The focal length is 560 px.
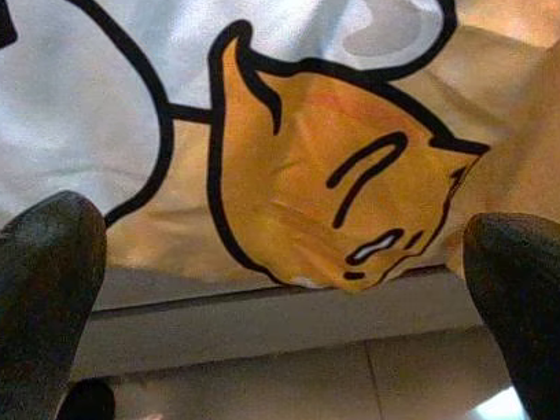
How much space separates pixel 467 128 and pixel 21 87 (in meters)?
0.177

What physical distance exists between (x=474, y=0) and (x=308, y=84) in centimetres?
6.4

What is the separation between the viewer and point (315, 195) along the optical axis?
23.5cm

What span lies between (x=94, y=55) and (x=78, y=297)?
136 mm

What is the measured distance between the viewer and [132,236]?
239 millimetres

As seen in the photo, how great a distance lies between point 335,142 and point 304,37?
4.4cm

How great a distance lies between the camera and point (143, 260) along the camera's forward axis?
0.249m

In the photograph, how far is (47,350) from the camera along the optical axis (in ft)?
0.252

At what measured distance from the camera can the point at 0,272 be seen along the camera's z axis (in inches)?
2.73

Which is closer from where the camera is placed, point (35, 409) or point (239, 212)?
point (35, 409)

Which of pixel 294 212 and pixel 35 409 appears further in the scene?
pixel 294 212

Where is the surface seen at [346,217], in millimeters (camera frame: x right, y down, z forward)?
(29, 3, 247)

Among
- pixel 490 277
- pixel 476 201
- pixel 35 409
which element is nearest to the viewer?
pixel 35 409

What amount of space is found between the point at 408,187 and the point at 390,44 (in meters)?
0.068

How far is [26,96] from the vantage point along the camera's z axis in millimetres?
206

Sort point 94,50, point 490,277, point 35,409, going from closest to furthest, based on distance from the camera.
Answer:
point 35,409, point 490,277, point 94,50

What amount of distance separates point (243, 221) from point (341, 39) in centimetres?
8.4

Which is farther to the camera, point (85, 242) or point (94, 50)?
point (94, 50)

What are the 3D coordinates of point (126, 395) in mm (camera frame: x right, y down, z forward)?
(-187, 227, 690)

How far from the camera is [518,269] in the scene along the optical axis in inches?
3.46

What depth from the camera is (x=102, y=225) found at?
0.104m

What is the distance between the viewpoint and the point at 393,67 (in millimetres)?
207

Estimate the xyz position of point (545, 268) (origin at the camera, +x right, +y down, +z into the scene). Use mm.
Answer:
(37, 8, 81)
